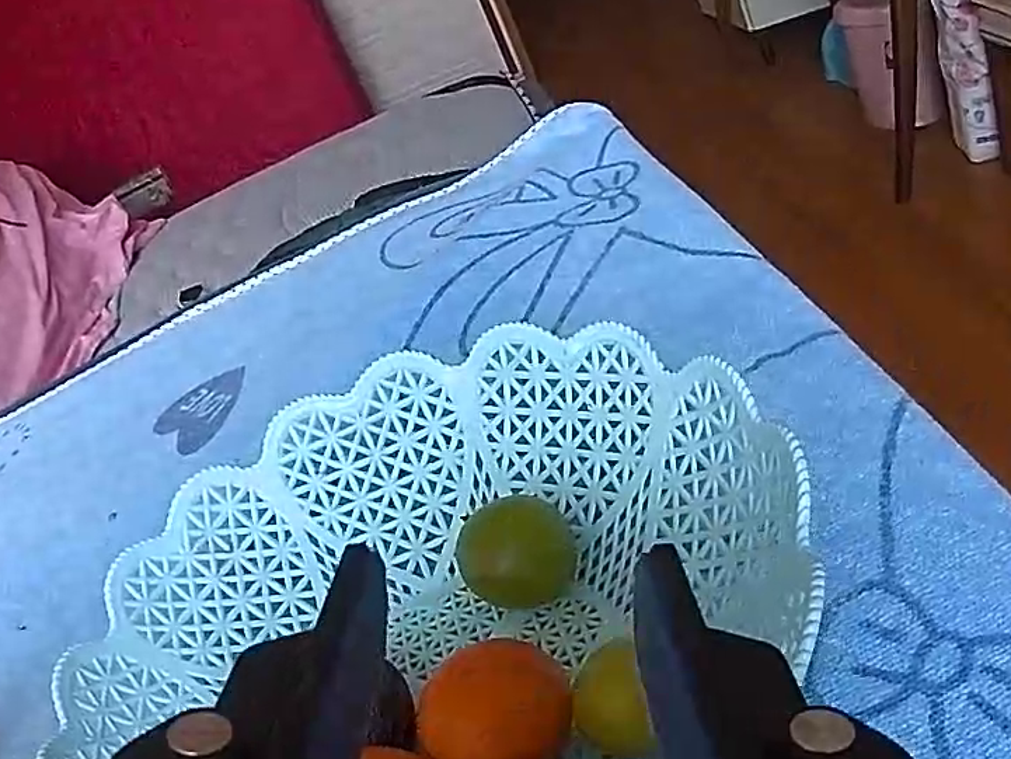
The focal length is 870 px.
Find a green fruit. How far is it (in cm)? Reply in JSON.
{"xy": [515, 547], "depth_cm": 24.2}
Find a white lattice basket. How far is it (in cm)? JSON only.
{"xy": [640, 452], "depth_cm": 25.5}
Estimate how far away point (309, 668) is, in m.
0.09
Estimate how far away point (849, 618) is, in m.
0.21
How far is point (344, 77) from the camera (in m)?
3.00
